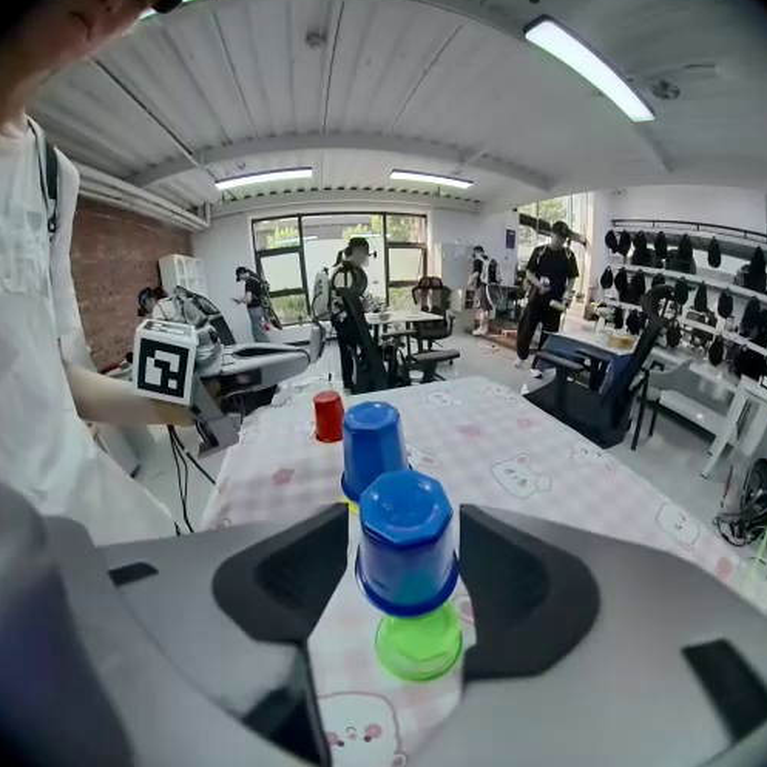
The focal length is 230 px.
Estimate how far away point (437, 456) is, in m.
0.37
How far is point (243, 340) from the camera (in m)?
3.97
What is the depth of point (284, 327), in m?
4.21
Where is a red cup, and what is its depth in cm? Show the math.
Pixel: (329, 412)
Opposite edges: (327, 391), (331, 442)
Span in pixels = sqrt((331 - 327)^2 + (442 - 391)^2) = 51 px
True span: about 9.1 cm
Depth = focal length * true span / span in pixels = 230 * 9.1 / 51 = 41.0 cm
